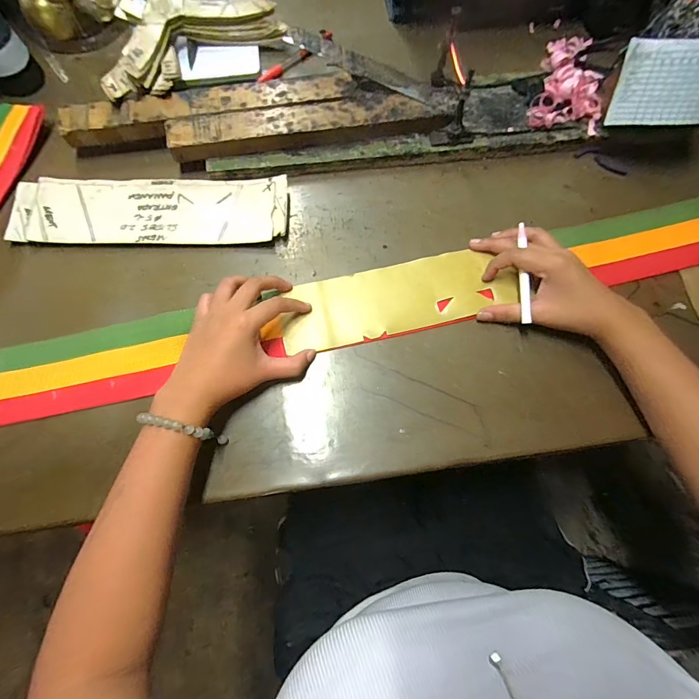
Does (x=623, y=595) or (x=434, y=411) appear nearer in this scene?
(x=434, y=411)

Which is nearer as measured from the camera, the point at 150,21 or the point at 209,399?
the point at 209,399

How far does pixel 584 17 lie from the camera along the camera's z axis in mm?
501

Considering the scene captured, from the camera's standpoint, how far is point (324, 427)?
0.378 metres

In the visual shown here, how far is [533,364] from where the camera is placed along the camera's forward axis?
1.297 feet

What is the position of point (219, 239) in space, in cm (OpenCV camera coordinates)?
(-14.1, -11.9, 41.8)

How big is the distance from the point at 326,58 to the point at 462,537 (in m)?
0.571

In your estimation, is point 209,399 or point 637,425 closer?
point 209,399

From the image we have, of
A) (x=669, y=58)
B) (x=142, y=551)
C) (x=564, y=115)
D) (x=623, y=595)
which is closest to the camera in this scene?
(x=142, y=551)

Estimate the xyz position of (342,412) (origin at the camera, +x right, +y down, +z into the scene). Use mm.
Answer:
(-7, 62, 380)

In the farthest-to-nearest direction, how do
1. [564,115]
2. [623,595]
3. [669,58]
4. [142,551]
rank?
[623,595] > [564,115] > [669,58] > [142,551]

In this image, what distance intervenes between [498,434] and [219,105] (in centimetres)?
45.7

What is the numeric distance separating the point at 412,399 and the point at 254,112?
1.163 ft

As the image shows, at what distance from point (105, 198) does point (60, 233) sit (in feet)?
0.201

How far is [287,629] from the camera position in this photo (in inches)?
16.81

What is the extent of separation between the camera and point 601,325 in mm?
362

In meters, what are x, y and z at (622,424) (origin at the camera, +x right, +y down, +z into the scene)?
(0.266, 0.073, 0.376)

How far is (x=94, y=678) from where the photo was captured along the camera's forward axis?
9.46 inches

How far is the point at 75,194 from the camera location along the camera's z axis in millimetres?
432

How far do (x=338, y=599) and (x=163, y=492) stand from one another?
0.253m

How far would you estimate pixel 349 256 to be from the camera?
1.390ft

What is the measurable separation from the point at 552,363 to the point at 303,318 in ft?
0.857

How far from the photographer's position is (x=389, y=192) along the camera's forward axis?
0.447 meters
